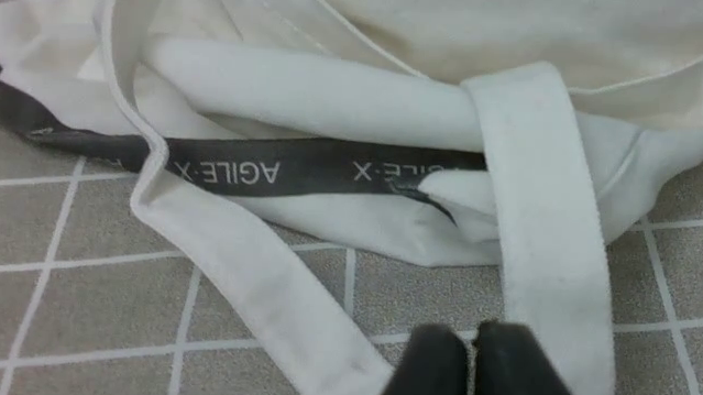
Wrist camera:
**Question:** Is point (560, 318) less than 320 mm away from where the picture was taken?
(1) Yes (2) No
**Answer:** (1)

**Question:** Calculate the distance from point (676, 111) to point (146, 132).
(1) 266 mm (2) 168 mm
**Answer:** (2)

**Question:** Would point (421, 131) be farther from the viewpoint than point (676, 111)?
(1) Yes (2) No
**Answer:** (2)

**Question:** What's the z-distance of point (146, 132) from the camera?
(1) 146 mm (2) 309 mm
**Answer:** (2)

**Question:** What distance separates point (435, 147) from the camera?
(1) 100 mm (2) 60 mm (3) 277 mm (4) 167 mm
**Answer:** (3)

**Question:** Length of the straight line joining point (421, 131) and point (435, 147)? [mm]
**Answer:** 7 mm

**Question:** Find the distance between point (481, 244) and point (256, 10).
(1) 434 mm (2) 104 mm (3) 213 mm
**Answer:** (2)

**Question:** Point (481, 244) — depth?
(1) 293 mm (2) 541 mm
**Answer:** (1)

